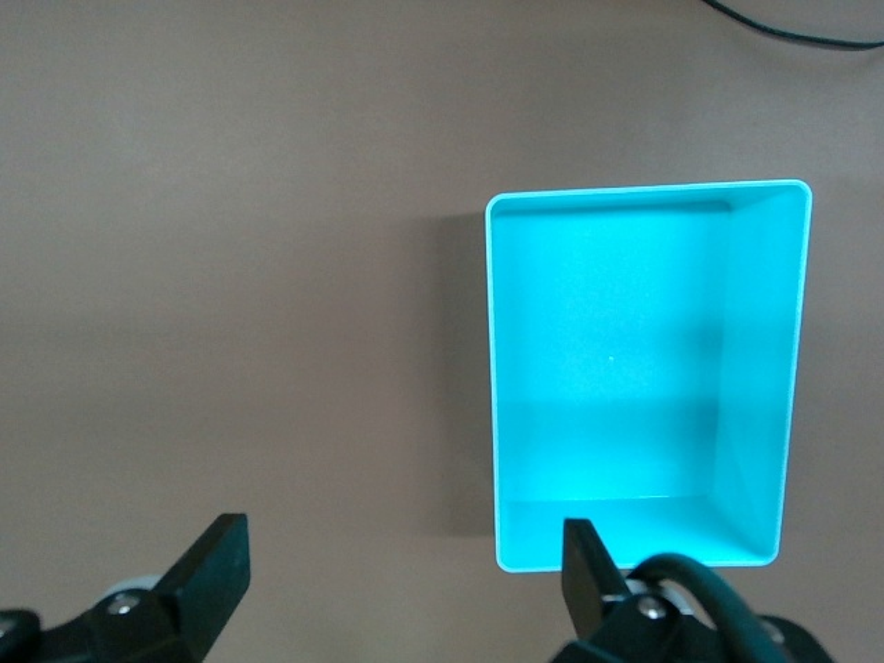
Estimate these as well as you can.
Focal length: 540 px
i need the depth for the blue box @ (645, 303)
A. 0.508 meters B. 0.281 meters
A. 0.508 meters
Figure out whether the blue box lies left or right of the hand.
A. right B. left
A. right
In the wrist cam, what up/down offset separates the end effector's pointing axis from the blue box?
A. 0.048 meters down B. 0.048 meters up
B. 0.048 meters up
